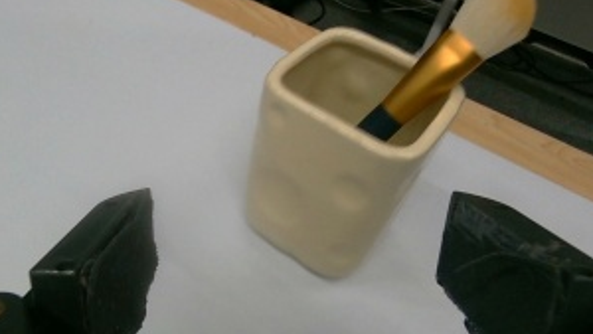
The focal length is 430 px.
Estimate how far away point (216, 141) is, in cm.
32.4
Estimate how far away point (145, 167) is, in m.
0.298
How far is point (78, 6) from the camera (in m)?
0.421
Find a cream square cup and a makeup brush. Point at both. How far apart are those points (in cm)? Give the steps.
Cream square cup: at (333, 176), depth ≈ 19.6 cm
Makeup brush: at (495, 16), depth ≈ 18.4 cm
Difference across the image ≈ 9.7 cm
Depth difference = 19.6 - 18.4 = 1.2 cm
Distance = √(difference across the image² + depth difference²) = √(9.7² + 1.2²) = 9.8 cm
